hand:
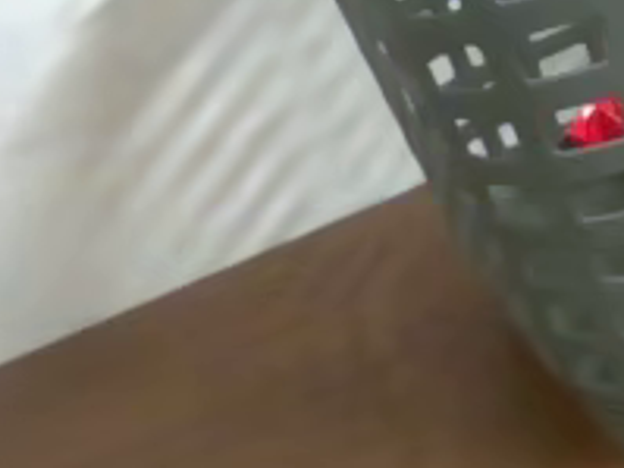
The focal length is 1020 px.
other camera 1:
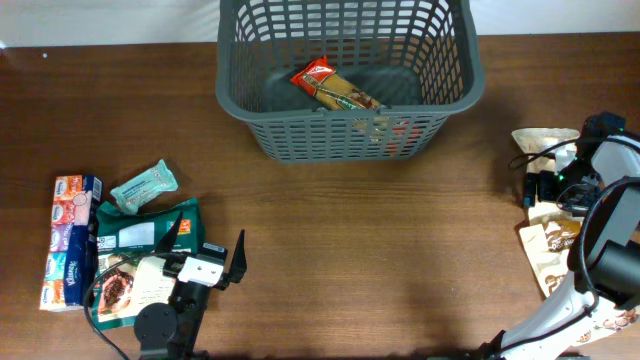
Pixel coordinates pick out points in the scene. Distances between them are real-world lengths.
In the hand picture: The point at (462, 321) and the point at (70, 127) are 0.256 m apart.
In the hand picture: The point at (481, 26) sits 0.246 m from the camera.
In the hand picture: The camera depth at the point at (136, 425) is 0.518 m.
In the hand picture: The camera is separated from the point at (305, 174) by 0.617 m.
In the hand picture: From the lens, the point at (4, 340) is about 0.639 m away.
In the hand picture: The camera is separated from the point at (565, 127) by 0.265 m.
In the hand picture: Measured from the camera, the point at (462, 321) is 0.478 m away.
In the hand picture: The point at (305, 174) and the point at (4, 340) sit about 0.208 m from each other.
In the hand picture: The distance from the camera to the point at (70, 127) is 0.594 m.
